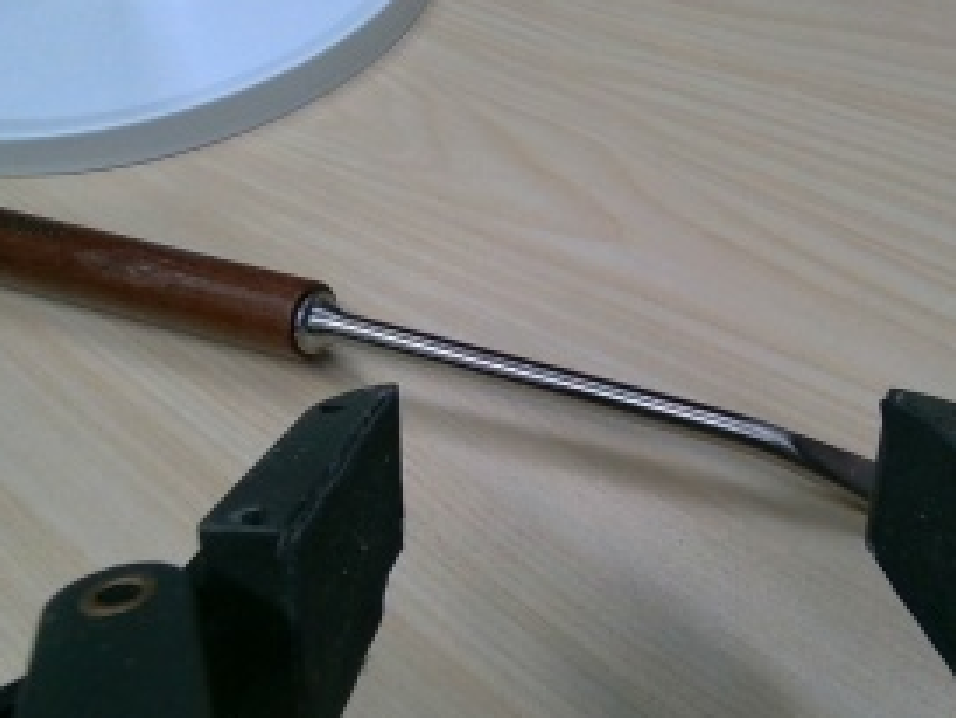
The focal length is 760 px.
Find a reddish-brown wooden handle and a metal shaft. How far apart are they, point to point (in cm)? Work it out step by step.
Reddish-brown wooden handle: at (225, 299), depth ≈ 16.2 cm
Metal shaft: at (323, 320), depth ≈ 16.3 cm
Difference across the image ≈ 2.1 cm
Depth difference = 16.3 - 16.2 = 0.1 cm
Total distance = sqrt(difference across the image^2 + depth difference^2) = sqrt(2.1^2 + 0.1^2) = 2.1 cm
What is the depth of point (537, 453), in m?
0.156
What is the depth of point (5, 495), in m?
0.156
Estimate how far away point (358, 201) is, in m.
0.204
